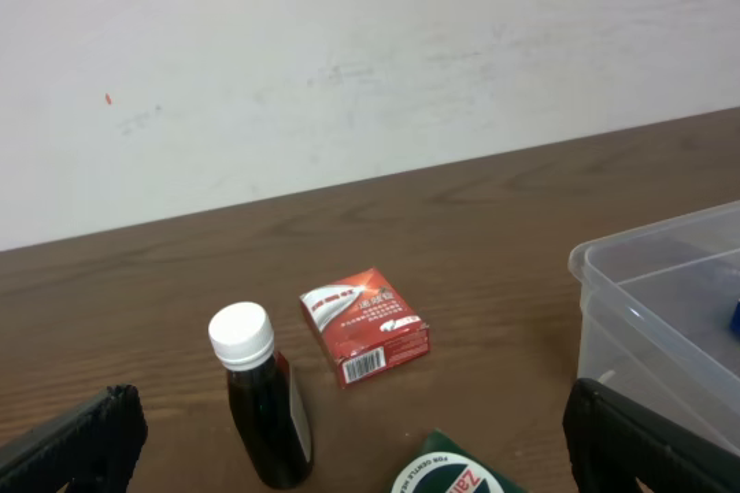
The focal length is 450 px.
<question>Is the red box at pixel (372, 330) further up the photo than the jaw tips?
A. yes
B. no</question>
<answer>A. yes</answer>
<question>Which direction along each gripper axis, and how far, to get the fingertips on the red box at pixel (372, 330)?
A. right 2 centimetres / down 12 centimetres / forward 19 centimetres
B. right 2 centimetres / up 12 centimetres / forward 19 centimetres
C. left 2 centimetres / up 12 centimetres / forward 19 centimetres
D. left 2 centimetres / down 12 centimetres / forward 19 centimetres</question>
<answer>A. right 2 centimetres / down 12 centimetres / forward 19 centimetres</answer>
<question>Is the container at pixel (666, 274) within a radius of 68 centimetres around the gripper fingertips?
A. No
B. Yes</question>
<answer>B. Yes</answer>
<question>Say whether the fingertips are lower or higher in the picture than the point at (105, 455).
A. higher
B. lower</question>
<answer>A. higher</answer>
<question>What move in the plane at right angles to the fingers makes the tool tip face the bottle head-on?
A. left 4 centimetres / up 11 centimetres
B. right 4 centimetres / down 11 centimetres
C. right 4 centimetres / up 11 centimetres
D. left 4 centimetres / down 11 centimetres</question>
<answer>D. left 4 centimetres / down 11 centimetres</answer>
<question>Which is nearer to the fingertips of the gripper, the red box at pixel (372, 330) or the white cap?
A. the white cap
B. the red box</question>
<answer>A. the white cap</answer>
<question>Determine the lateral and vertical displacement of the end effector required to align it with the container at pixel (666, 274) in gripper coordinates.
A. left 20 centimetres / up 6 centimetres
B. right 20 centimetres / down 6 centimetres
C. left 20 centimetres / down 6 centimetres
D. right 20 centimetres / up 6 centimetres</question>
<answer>B. right 20 centimetres / down 6 centimetres</answer>
